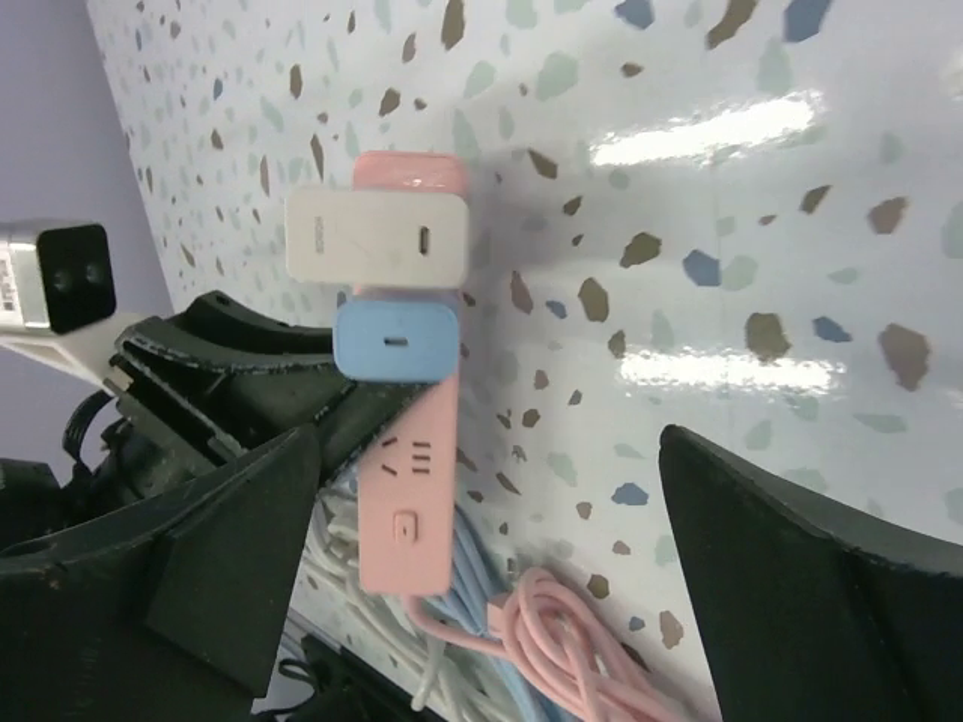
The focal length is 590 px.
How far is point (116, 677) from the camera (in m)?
0.071
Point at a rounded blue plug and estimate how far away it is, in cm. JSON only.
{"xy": [394, 339], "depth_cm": 20.5}
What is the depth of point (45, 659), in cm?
6.0
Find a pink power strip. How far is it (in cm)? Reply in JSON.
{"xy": [410, 498], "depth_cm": 26.5}
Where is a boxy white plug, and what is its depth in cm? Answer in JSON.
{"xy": [379, 232], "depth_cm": 18.5}
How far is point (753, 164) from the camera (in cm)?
19.0
